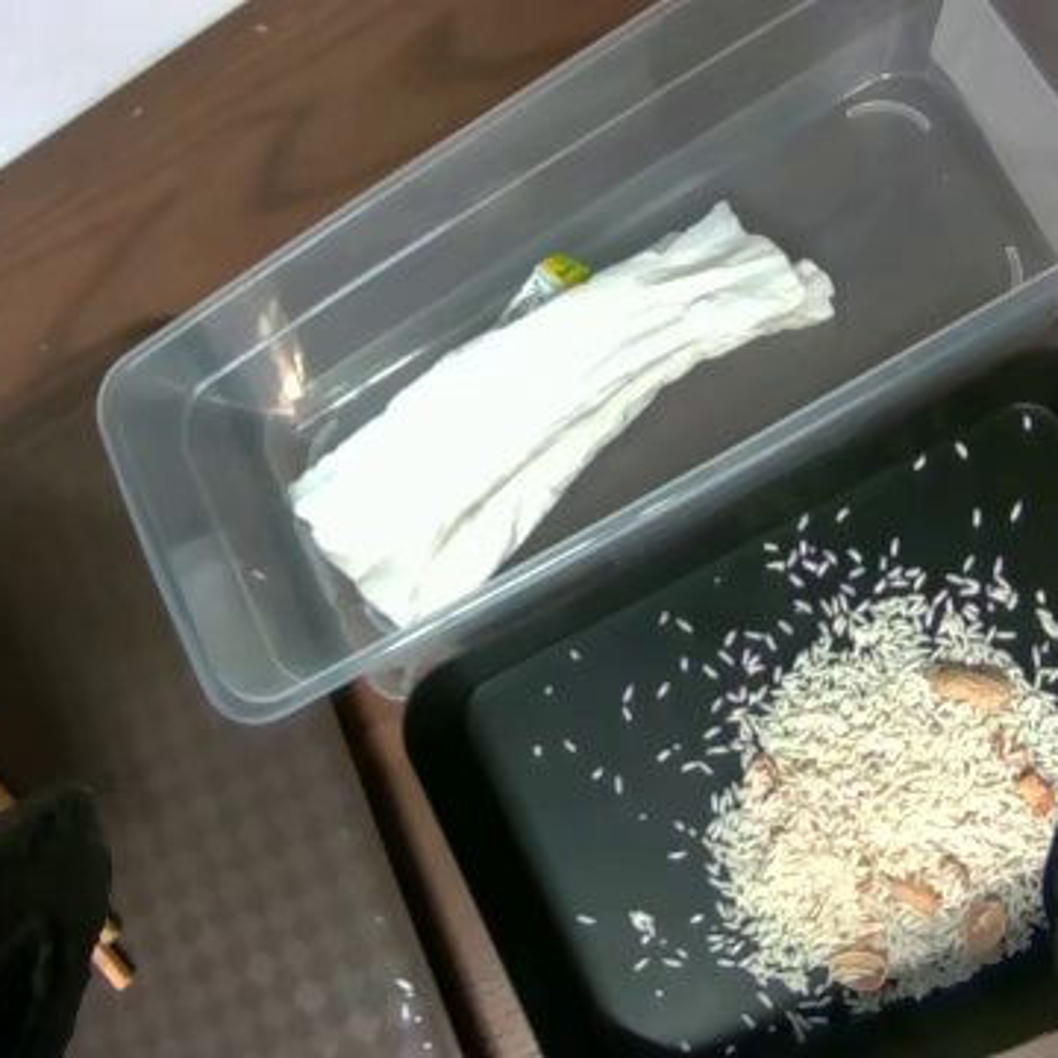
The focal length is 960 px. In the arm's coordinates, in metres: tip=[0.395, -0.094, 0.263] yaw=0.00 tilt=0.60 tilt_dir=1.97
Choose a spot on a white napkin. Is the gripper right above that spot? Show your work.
White napkin: pixel (427, 498)
Going straight down, the gripper lands at: (754, 707)
Offset right in the picture ≈ -0.114 m
Offset up in the picture ≈ 0.075 m
Picture right, in the arm's axes = (cos(yaw), sin(yaw)) = (cos(0.00), sin(0.00)) = (1.000, 0.000)
Picture up, in the arm's axes = (-sin(yaw), cos(yaw)) = (0.000, 1.000)
Move = offset right · picture right + offset up · picture up = -0.114 · (1.000, 0.000) + 0.075 · (0.000, 1.000) = (-0.114, 0.075) m
Goal = tip + move = (0.395, -0.094) + (-0.114, 0.075) = (0.281, -0.019) m
Length of the move = √((-0.114)² + 0.075²) = 0.136 m
Lined up (within 0.02 m)? 0.136 ≥ 0.02, so no
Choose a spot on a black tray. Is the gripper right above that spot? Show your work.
Black tray: pixel (556, 839)
Going straight down, the gripper lands at: (754, 707)
Offset right in the picture ≈ -0.075 m
Offset up in the picture ≈ -0.052 m
Picture right, in the arm's axes = (cos(yaw), sin(yaw)) = (cos(0.00), sin(0.00)) = (1.000, 0.000)
Picture up, in the arm's axes = (-sin(yaw), cos(yaw)) = (0.000, 1.000)
Move = offset right · picture right + offset up · picture up = -0.075 · (1.000, 0.000) + (-0.052) · (0.000, 1.000) = (-0.075, -0.052) m
Goal = tip + move = (0.395, -0.094) + (-0.075, -0.052) = (0.320, -0.146) m
Length of the move = √((-0.075)² + (-0.052)²) = 0.091 m
Lined up (within 0.02 m)? 0.091 ≥ 0.02, so no
